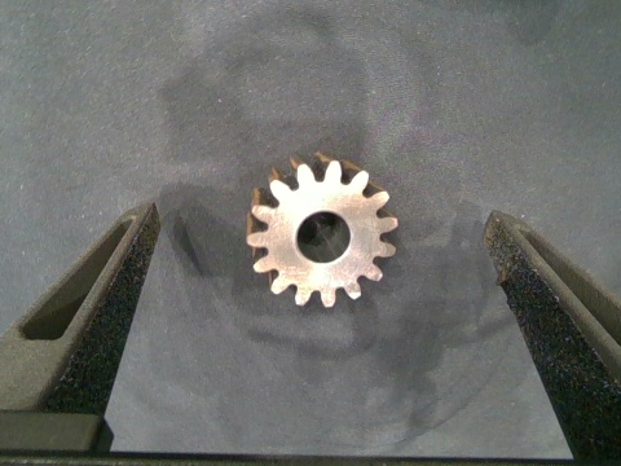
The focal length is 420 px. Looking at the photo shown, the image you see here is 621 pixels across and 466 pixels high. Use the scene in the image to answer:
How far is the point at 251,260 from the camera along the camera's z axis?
141mm

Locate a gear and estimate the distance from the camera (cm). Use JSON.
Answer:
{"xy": [324, 233], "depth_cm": 12.6}

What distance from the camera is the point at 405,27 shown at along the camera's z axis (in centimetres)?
12.6

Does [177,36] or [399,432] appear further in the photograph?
[399,432]

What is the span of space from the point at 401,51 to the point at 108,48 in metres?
0.086

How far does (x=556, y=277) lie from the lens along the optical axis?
0.096 metres

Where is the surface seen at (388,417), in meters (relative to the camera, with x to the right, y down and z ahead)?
(0.031, 0.075, 0.171)

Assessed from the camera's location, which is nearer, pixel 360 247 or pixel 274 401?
pixel 360 247

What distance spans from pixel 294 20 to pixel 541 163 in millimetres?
94

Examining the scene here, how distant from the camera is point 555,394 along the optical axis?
9.2 centimetres

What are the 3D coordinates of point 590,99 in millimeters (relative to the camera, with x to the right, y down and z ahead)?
(91, -44, 141)

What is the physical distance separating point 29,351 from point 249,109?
86 mm

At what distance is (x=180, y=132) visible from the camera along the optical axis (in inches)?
4.94

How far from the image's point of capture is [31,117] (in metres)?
0.118

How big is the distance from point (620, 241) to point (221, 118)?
150 millimetres

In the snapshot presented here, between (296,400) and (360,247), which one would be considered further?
(296,400)

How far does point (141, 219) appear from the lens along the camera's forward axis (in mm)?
110

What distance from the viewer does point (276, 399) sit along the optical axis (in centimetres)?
16.1
